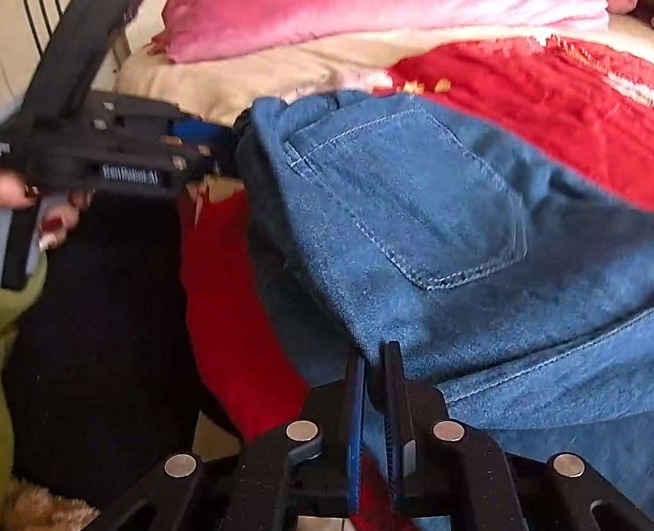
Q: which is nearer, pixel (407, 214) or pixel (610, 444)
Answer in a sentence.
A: Pixel (610, 444) is the nearer one.
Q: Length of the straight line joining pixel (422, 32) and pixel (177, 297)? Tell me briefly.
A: Best guess: 24.7 inches.
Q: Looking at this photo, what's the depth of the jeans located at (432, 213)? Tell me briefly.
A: 7.5 inches.
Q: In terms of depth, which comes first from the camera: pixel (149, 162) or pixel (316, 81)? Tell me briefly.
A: Pixel (149, 162), it seems.
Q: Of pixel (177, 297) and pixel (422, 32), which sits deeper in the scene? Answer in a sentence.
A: Pixel (422, 32) lies farther out.
